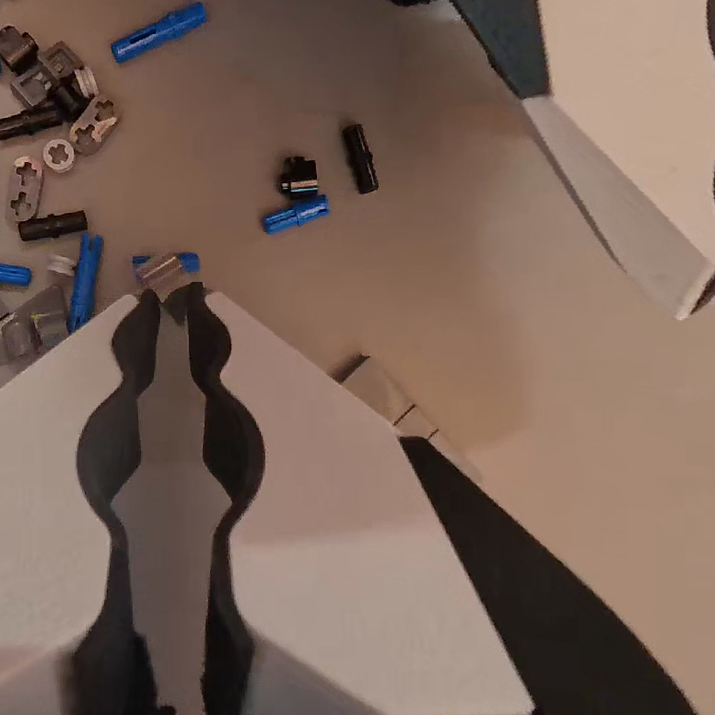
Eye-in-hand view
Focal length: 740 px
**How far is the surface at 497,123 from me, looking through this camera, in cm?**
19.7 centimeters

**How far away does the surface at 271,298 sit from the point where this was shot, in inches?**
7.2 inches

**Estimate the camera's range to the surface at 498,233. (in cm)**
19.7 centimeters

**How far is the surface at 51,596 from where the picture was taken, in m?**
0.068 meters

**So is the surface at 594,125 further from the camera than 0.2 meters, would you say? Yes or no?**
no

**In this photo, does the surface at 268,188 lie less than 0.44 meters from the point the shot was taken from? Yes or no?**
yes

